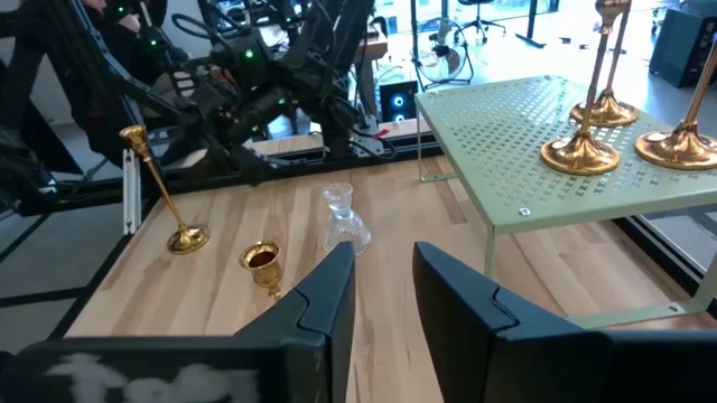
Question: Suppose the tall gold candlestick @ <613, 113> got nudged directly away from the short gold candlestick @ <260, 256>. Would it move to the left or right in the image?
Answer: right

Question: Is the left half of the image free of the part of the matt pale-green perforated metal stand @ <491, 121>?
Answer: yes

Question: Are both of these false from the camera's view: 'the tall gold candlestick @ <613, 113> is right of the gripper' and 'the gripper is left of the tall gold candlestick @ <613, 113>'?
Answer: no

